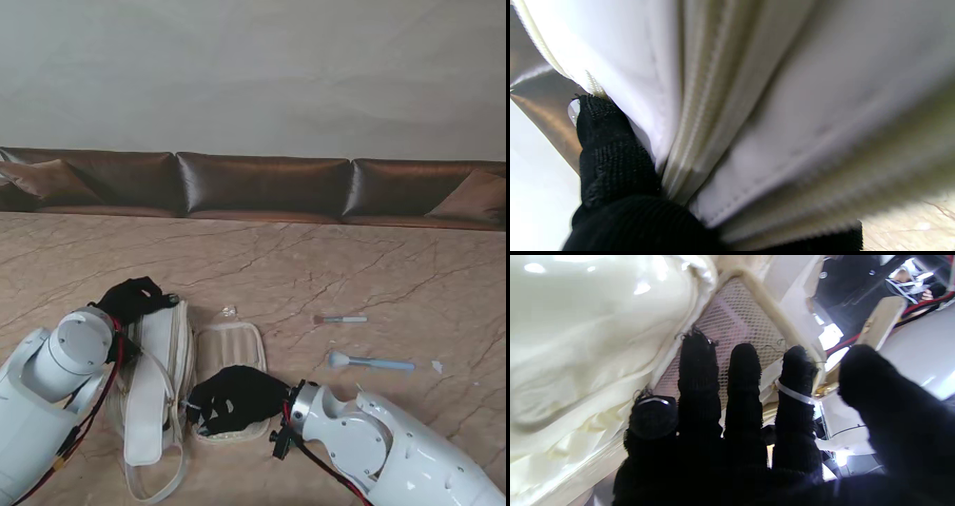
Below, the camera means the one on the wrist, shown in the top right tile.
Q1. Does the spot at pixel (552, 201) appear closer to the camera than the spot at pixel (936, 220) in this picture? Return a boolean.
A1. false

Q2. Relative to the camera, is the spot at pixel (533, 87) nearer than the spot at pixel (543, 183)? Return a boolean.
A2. false

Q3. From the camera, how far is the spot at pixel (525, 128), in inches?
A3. Roughly 14.3 inches from the viewpoint.

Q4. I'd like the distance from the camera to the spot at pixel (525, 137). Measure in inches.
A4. It's 14.1 inches away.

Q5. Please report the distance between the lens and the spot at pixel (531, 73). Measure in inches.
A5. Somewhere near 16.0 inches.

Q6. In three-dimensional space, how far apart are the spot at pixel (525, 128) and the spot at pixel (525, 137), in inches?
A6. About 0.8 inches.

